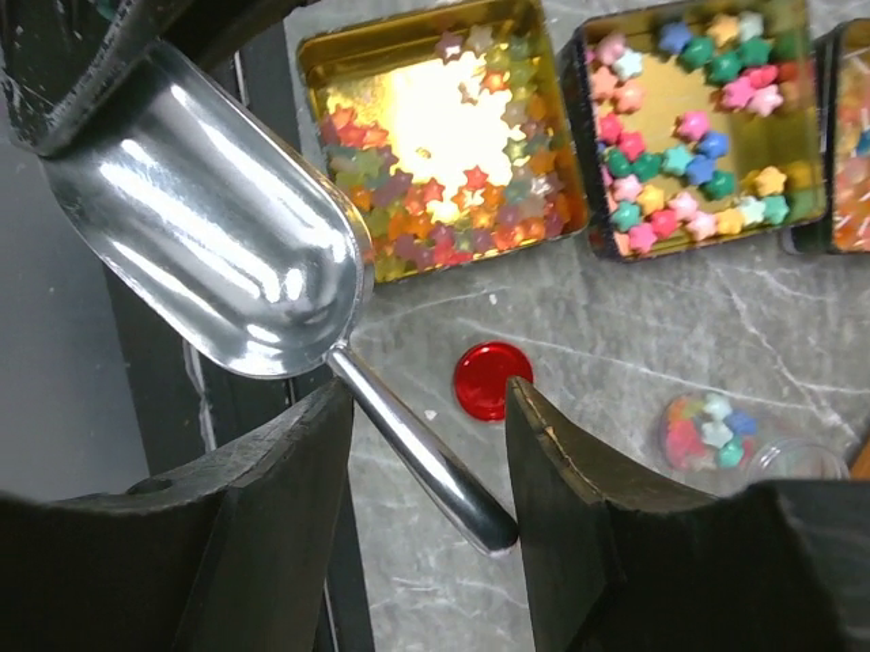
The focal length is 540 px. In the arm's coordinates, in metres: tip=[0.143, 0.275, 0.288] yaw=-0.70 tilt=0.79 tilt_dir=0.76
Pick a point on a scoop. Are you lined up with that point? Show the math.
Scoop: pixel (237, 241)
Spot straight below the gripper: (404, 312)
Offset right in the image: about -0.052 m
Offset up in the image: about 0.041 m
Image right, in the arm's axes = (cos(yaw), sin(yaw)) = (cos(-0.70), sin(-0.70)) = (0.765, -0.644)
Image up, in the arm's axes = (-sin(yaw), cos(yaw)) = (0.644, 0.765)
Move = offset right * image right + offset up * image up = -0.052 * (0.765, -0.644) + 0.041 * (0.644, 0.765) = (-0.013, 0.065) m
Goal = tip + move = (0.143, 0.275) + (-0.013, 0.065) = (0.130, 0.340) m
Distance to move = sqrt((-0.013)^2 + 0.065^2) = 0.066 m
Lined up (within 0.02 m)? 0.066 >= 0.02, so no
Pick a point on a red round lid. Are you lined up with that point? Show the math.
Red round lid: pixel (481, 374)
Spot straight below the gripper: (404, 312)
Offset right in the image: about 0.062 m
Offset up in the image: about -0.051 m
Image right, in the arm's axes = (cos(yaw), sin(yaw)) = (cos(-0.70), sin(-0.70)) = (0.765, -0.644)
Image up, in the arm's axes = (-sin(yaw), cos(yaw)) = (0.644, 0.765)
Move = offset right * image right + offset up * image up = 0.062 * (0.765, -0.644) + (-0.051) * (0.644, 0.765) = (0.015, -0.079) m
Goal = tip + move = (0.143, 0.275) + (0.015, -0.079) = (0.158, 0.196) m
Distance to move = sqrt(0.015^2 + (-0.079)^2) = 0.080 m
Lined up (within 0.02 m)? 0.080 >= 0.02, so no
